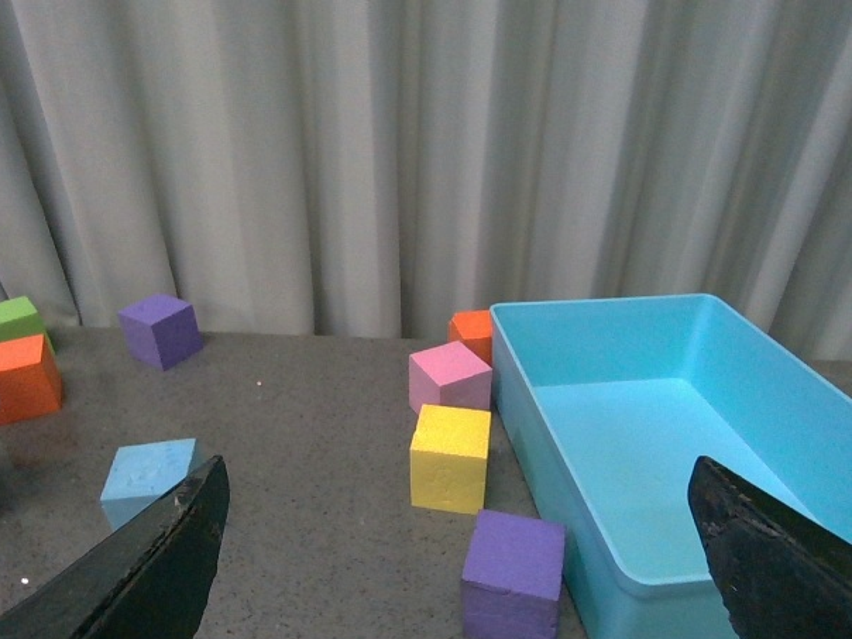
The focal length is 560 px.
the block at column 515, row 557 depth along approach from fingertips (centimeters) = 15.7
the block at column 515, row 557 L/R of the gripper = right
the block at column 515, row 557 offset above or below gripper aim (wrist camera) (centimeters; count down as positive) = +21.5
